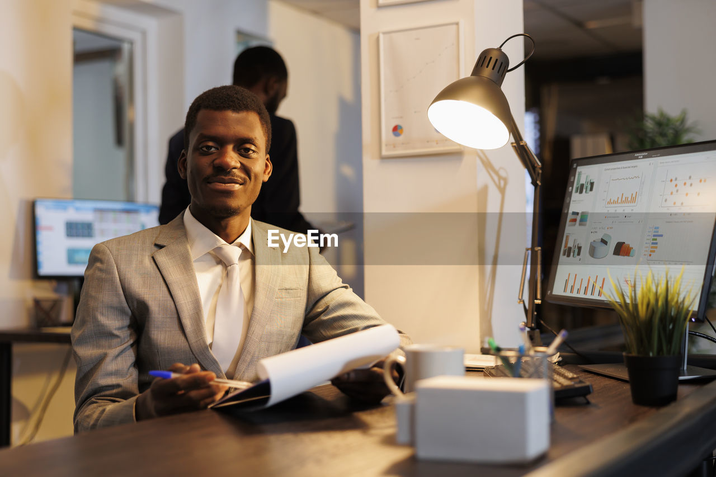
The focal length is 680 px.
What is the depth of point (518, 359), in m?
1.036
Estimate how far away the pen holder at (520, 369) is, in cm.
102.2
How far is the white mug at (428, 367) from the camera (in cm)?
102.6
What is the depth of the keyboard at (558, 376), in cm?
117.4
